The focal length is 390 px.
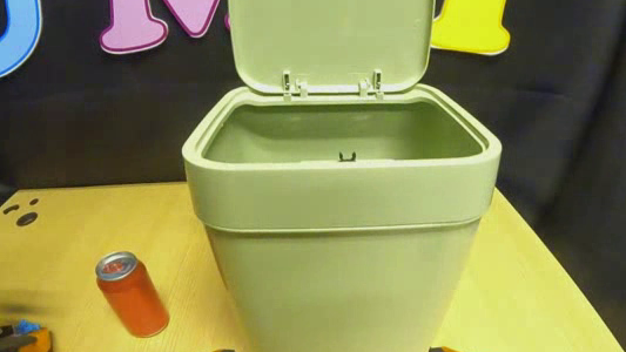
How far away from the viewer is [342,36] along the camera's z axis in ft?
1.09

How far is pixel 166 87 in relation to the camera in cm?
58.2

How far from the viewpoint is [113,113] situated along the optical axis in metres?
0.61

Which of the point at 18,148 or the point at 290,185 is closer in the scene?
the point at 290,185

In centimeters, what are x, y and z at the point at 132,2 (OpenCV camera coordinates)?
(-27.4, -30.1, 46.8)

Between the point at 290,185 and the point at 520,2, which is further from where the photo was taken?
the point at 520,2

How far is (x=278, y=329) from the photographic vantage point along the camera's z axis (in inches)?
10.76

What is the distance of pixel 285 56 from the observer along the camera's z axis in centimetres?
34.4

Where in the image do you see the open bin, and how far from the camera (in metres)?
(341, 257), 0.225 metres

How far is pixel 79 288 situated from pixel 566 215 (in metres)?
0.94

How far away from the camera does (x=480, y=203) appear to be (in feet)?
0.67

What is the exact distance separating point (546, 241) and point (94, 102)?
1.00 meters

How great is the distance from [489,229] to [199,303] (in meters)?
0.45

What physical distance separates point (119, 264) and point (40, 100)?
1.459 ft

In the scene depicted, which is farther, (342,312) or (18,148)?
(18,148)

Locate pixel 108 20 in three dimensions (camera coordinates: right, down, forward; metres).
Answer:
(-0.320, -0.281, 0.483)

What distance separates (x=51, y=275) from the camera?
1.660 ft

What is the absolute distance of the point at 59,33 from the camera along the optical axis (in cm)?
47.9
